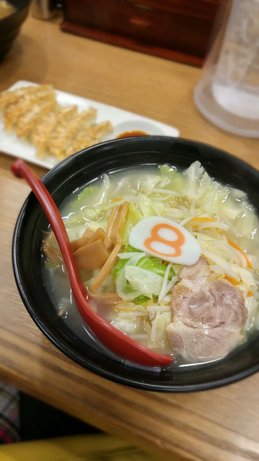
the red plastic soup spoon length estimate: 0.168 m
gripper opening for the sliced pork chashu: 0.055 m
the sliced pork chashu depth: 0.300 m
